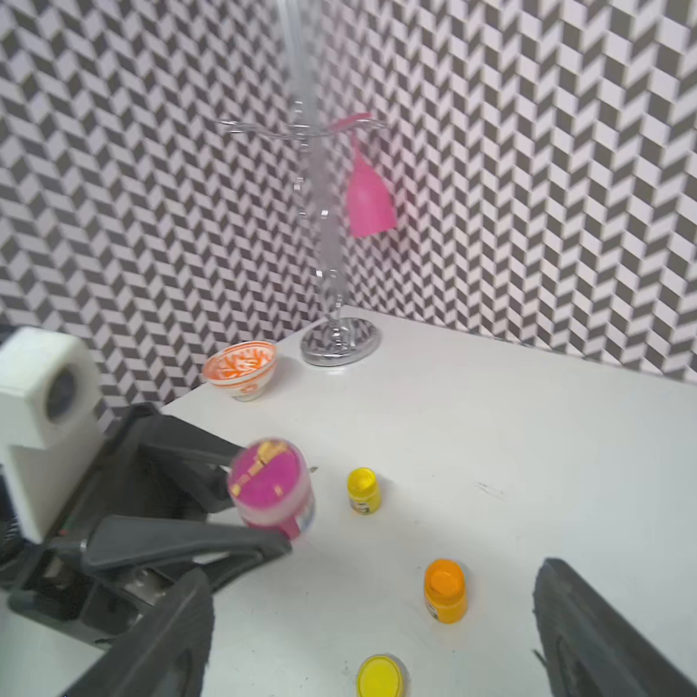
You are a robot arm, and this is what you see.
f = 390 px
The jar — left of the gripper or not? yes
Depth reading at the jar, in millimetres? 162 mm
